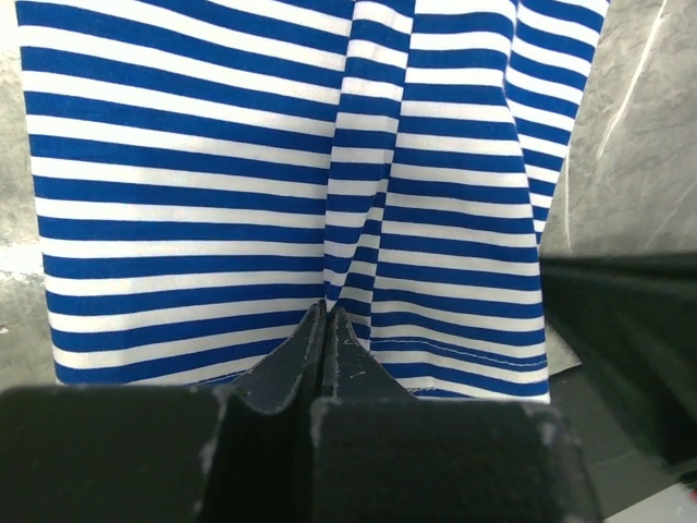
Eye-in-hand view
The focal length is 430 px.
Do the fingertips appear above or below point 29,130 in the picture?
Below
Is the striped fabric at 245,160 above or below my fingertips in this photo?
Above
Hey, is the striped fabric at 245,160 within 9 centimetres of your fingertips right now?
Yes
